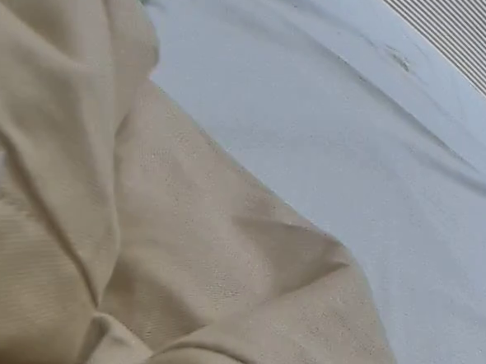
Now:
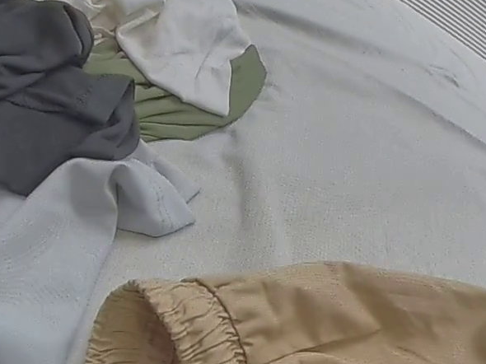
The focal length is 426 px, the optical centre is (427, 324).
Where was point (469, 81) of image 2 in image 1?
[422, 71]
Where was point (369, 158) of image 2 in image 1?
[250, 94]
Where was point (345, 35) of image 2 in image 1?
out of view
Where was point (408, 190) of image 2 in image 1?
[290, 136]
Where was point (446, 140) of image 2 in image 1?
[368, 105]
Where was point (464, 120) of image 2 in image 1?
[400, 96]
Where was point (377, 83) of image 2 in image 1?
[298, 35]
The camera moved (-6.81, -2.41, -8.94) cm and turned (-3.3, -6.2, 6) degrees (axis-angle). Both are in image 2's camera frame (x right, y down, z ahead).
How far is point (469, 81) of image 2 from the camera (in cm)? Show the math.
In image 1: (422, 71)
Lens distortion: too large to triangulate
Estimated depth: about 78.0 cm
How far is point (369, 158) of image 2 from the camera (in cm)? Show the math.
In image 1: (250, 94)
Lens distortion: too large to triangulate
Estimated depth: about 37.8 cm
